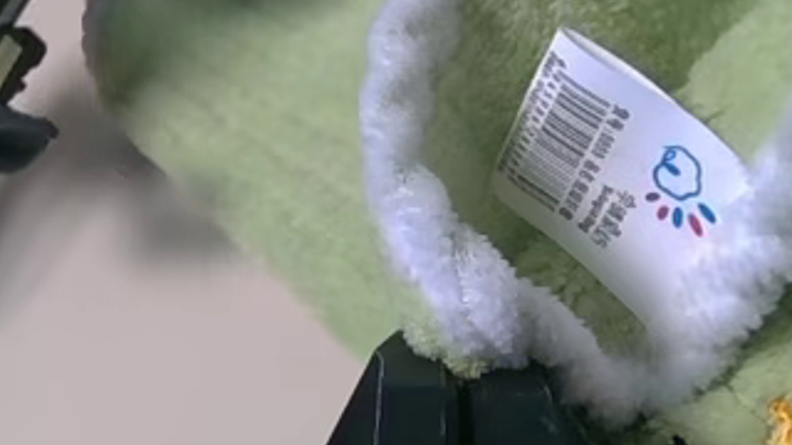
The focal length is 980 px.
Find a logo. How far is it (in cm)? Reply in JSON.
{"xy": [674, 176], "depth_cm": 12.9}
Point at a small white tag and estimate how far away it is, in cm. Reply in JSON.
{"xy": [610, 166], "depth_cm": 13.3}
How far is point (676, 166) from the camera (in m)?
0.13
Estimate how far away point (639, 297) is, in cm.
13.2
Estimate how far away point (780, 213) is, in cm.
11.9
